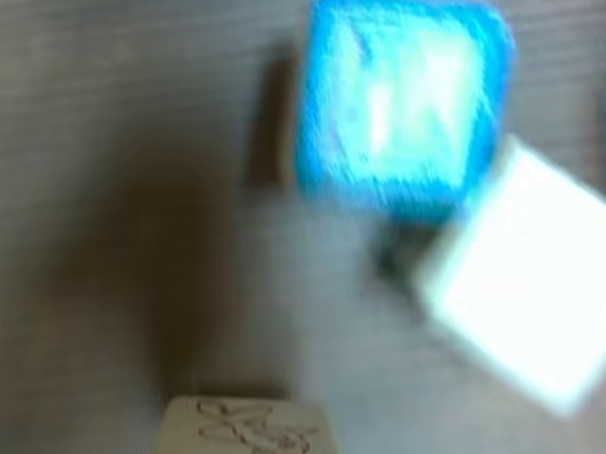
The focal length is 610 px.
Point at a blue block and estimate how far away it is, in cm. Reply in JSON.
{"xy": [408, 53], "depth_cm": 9.0}
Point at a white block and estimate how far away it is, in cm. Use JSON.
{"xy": [545, 278], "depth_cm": 9.6}
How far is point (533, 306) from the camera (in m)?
0.097
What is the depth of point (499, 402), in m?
0.133
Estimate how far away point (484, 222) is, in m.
0.094
